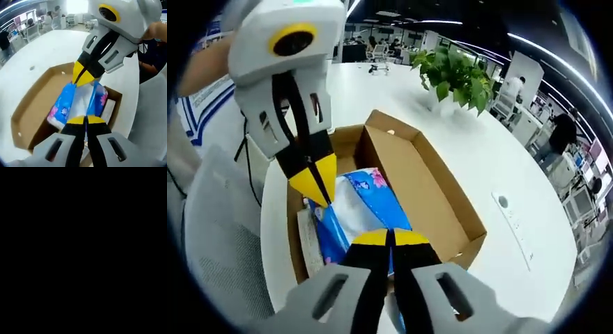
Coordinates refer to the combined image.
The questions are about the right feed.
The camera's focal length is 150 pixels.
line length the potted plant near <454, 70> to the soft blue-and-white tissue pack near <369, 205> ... 52.6 cm
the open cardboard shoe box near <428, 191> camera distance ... 26.9 cm
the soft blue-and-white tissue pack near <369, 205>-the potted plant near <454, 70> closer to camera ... the soft blue-and-white tissue pack
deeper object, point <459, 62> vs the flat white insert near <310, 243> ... point <459, 62>
